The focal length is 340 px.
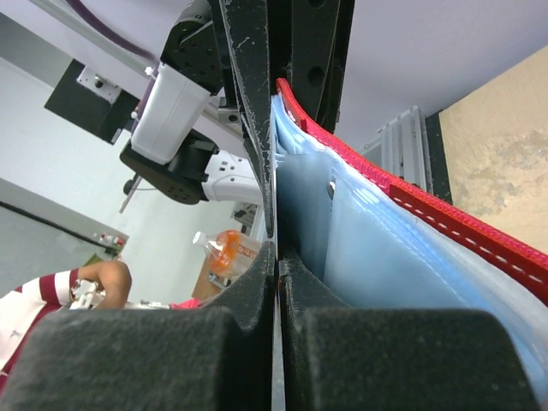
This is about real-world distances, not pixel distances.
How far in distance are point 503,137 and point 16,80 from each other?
3234 millimetres

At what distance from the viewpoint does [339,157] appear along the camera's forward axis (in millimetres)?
98

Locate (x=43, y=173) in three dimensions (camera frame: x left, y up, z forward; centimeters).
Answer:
(173.3, 26.9, 243.4)

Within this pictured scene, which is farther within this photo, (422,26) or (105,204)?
(105,204)

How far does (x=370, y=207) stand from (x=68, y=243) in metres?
3.034

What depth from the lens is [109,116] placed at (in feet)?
3.642

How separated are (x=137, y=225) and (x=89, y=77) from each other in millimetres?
1822

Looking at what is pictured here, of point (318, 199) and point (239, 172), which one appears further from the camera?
point (239, 172)

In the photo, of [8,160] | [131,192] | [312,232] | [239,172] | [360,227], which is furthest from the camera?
[8,160]

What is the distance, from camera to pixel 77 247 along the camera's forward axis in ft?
8.614

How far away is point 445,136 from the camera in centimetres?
57.6

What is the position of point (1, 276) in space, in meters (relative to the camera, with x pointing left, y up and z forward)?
(1.939, -0.466, 2.312)

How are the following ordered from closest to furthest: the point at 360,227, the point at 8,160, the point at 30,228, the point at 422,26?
the point at 360,227
the point at 422,26
the point at 8,160
the point at 30,228

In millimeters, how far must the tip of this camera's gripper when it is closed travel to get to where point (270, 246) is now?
18

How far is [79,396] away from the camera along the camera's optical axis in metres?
0.029

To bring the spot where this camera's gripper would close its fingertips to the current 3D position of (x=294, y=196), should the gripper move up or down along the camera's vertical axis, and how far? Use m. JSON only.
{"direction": "up", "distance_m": 0.021}

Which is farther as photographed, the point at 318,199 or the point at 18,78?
the point at 18,78

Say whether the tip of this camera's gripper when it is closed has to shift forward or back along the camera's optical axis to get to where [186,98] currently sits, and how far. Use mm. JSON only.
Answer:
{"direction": "forward", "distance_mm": 186}

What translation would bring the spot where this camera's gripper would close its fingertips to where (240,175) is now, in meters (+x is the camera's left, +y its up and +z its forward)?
(0.054, 0.064, 0.323)

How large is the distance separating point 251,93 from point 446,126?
0.529 metres

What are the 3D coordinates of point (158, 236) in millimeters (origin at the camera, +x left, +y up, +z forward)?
(1000, -221, 2775)

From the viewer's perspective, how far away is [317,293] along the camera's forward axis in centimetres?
8.6

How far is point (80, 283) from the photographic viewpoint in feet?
3.532

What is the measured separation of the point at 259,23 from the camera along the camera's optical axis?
0.153m

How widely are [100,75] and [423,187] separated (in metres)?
1.027

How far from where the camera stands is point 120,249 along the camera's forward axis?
2596mm

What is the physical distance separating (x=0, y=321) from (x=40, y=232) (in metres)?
1.840
